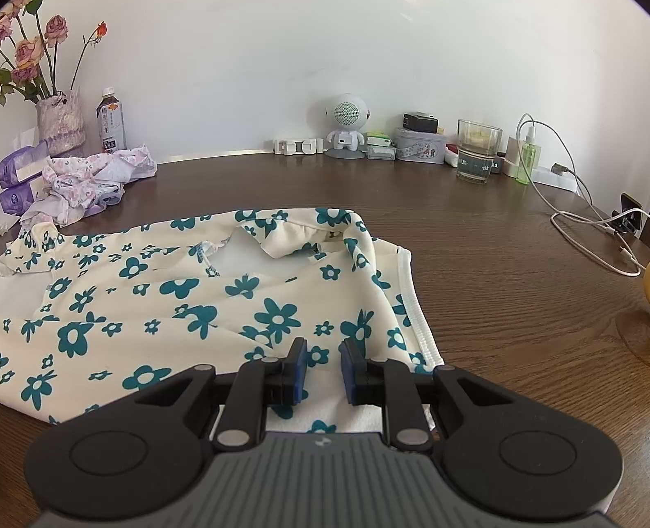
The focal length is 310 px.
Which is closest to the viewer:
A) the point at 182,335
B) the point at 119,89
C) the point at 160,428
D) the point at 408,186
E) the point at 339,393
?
the point at 160,428

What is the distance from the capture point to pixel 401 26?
49.9 centimetres

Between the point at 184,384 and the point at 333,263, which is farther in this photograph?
the point at 333,263

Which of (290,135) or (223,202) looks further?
(290,135)

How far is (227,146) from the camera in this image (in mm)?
633

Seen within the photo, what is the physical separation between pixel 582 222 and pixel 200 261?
0.56 m

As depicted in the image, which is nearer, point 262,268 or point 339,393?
point 339,393

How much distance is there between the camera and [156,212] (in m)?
0.36

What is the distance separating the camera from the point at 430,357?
163mm

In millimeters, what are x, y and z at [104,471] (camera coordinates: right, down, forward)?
(-40, 37, 35)

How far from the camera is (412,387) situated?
0.08m

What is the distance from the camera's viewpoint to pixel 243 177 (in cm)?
48.1

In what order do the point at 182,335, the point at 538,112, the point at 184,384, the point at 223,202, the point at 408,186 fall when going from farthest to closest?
1. the point at 538,112
2. the point at 408,186
3. the point at 223,202
4. the point at 182,335
5. the point at 184,384

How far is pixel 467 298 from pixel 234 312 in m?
0.17

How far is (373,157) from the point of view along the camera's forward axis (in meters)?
0.59

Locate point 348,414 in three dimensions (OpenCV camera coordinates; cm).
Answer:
(1.1, 6.8, 12.8)

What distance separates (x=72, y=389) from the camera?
120mm

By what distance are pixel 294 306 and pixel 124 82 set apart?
0.72 meters

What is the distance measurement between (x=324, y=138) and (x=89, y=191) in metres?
0.48

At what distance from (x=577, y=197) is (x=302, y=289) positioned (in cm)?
69.1

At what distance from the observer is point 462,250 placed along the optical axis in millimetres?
286

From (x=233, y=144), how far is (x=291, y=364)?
64.3 cm

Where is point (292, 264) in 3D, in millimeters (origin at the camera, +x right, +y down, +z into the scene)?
(-26, 1, 245)
